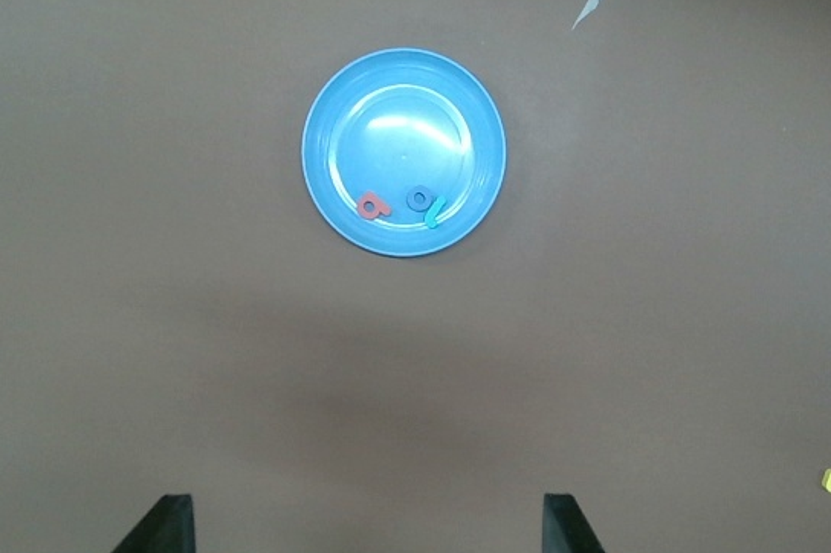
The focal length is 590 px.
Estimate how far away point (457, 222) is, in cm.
58.9
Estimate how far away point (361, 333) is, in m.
0.622
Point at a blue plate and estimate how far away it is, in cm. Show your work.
Pixel: (404, 93)
Edges: (404, 48), (404, 257)
Size in the image = 257 - 48 = 209 px
True size ≈ 19.9 cm
Depth = focal length * true size / size in the image = 590 * 19.9 / 209 = 56.2 cm
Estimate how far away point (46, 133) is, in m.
0.601
